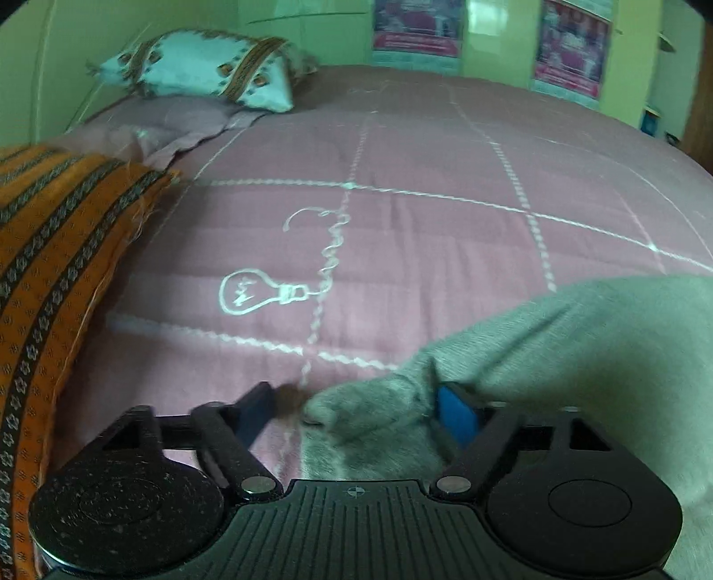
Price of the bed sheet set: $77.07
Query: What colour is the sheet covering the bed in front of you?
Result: The sheet is a dusty pinkish-purple.
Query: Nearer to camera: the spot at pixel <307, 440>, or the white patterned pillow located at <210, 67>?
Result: the spot at pixel <307, 440>
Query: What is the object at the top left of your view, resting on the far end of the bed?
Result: It is a pillow with a patterned cover.
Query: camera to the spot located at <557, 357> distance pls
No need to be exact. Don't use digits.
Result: fourteen centimetres
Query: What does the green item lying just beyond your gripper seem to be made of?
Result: It seems to be made of soft fabric.
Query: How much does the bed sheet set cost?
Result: The bed sheet set costs $77.07.
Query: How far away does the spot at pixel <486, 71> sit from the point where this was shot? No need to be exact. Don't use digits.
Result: one hundred sixteen centimetres
